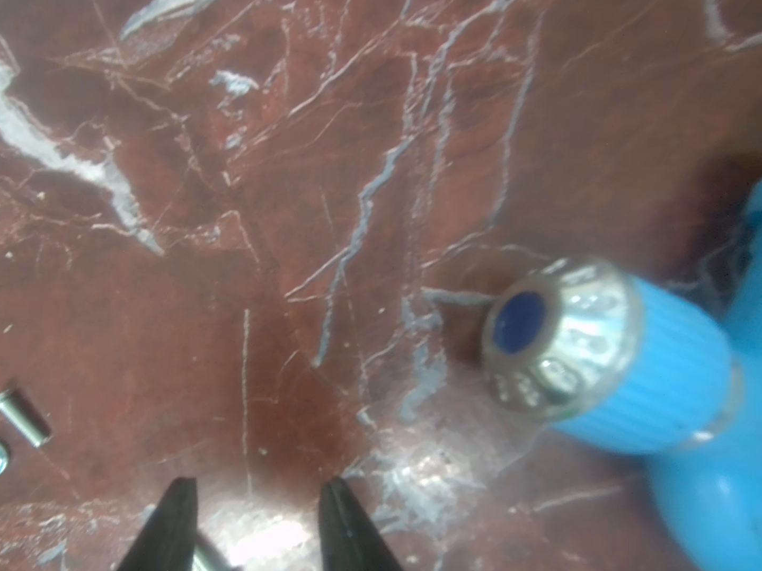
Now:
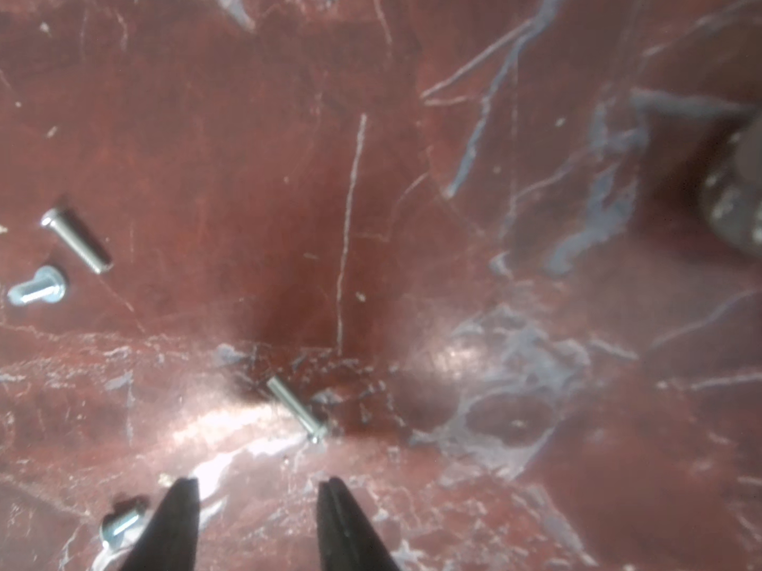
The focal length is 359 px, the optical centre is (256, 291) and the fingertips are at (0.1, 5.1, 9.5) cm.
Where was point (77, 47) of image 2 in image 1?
[33, 268]
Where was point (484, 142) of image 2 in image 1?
[334, 325]
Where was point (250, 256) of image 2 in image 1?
[170, 422]
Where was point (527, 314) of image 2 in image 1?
[394, 456]
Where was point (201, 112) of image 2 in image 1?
[127, 311]
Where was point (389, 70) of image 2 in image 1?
[260, 279]
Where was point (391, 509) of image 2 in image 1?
out of view
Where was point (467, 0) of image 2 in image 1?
[304, 236]
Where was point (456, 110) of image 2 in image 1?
[310, 305]
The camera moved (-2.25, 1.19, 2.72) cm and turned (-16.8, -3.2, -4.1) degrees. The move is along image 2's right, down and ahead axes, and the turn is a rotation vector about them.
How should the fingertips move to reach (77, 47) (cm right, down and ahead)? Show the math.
In image 1: (33, 268)
Lens distortion: small, but non-square pixels can throw off triangulation
Depth: about 10.0 cm
Right of the camera: about -5.0 cm
Down from the camera: about -6.4 cm
From the fingertips = (right, down, depth) - fingertips = (-5.0, -6.4, 10.0) - (0.1, 5.1, 9.5) = (-5.1, -11.5, 0.5) cm
Is that point where the fingertips would close? no
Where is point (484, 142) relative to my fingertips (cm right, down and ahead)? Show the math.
In image 1: (334, 325)
Lens distortion: small
Corrected for the turn = (334, 325) rotated by (16.8, 3.2, 4.1) degrees = (358, 225)
Shift in x = 358 - 484 = -126 px
Pixels from centre = 358 - 256 = 102 px
Depth = (focal length * move right - pixels from centre * move ahead) / shift = (359 * (-2.25) - 102 * 2.72) / (-126) = (-807.75 - 277.44) / (-126) = -1085.19 / (-126) = 8.6 cm
Right of the camera: about 5.5 cm
Down from the camera: about -3.3 cm
From the fingertips = (right, down, depth) - fingertips = (5.5, -3.3, 8.6) - (0.1, 5.1, 9.5) = (5.4, -8.4, -0.9) cm
Is that point where the fingertips would close? no
